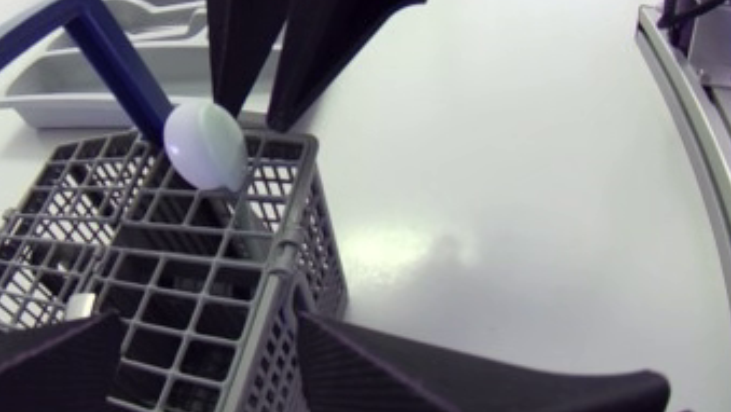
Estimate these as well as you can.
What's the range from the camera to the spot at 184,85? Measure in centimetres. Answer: Roughly 44.8 cm.
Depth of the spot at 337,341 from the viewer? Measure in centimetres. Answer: Roughly 8.6 cm.
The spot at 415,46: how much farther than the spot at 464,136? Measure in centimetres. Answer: Roughly 8.3 cm.
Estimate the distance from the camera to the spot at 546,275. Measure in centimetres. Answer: Roughly 27.9 cm.
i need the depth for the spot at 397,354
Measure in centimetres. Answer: Roughly 7.1 cm.
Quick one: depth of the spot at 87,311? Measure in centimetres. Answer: Roughly 14.9 cm.
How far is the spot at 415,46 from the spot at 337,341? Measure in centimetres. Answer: Roughly 39.9 cm.
